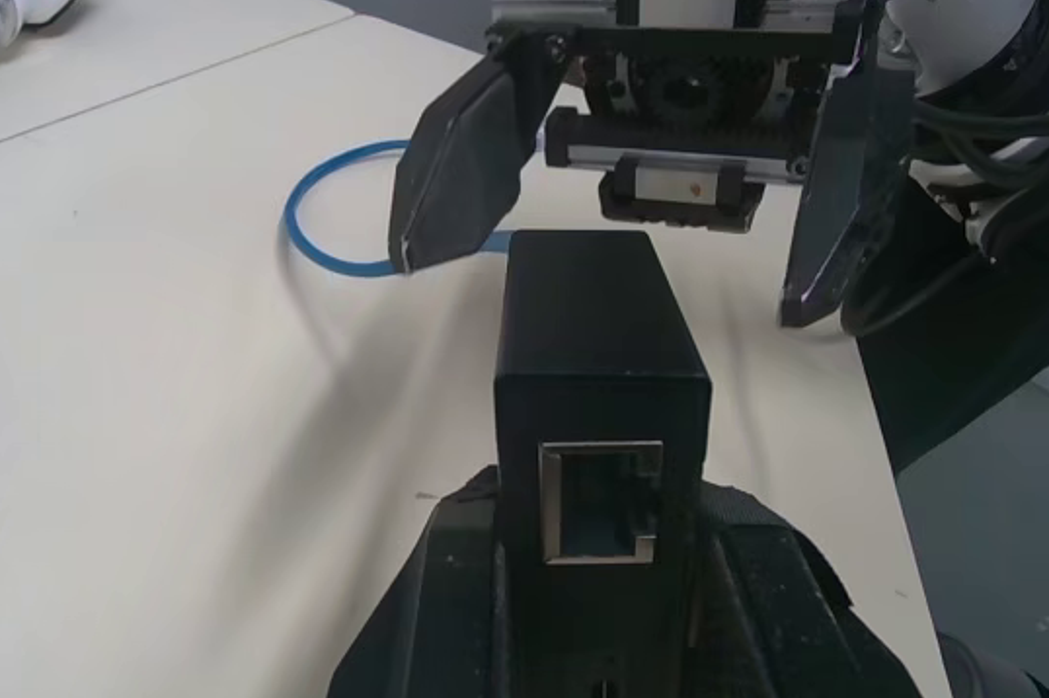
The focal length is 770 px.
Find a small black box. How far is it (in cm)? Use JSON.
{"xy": [601, 381], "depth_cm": 7.2}
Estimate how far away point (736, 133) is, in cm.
16.4
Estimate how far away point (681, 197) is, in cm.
17.4
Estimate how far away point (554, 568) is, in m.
0.079
